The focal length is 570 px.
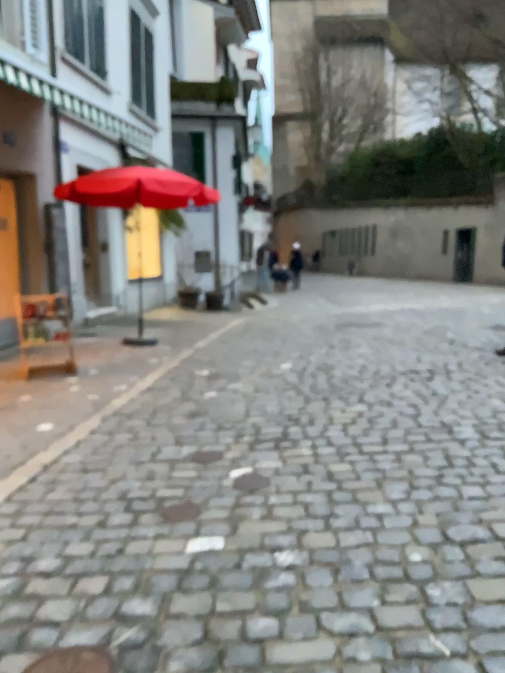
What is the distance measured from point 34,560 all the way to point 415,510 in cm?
167

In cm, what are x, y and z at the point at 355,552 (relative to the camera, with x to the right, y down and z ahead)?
(42, 89, 228)

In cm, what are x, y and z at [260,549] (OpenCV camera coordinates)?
(4, 91, 235)

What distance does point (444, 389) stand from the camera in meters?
4.57

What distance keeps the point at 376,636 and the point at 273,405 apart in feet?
8.71

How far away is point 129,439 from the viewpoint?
12.3 feet

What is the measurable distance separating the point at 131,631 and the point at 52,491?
129 cm

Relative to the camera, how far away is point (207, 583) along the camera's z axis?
2.13 meters

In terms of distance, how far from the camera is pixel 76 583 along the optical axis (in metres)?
2.17

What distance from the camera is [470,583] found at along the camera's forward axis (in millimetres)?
2033

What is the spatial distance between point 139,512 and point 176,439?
1023 mm

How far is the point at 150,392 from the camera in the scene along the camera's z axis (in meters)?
4.84

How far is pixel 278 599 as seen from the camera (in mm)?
2010

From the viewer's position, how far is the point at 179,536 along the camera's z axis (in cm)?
249

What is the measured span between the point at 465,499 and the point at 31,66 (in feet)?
14.8

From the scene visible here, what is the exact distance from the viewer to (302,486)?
295 cm

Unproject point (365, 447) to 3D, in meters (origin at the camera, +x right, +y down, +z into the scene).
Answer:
(0.69, 0.71, 3.44)
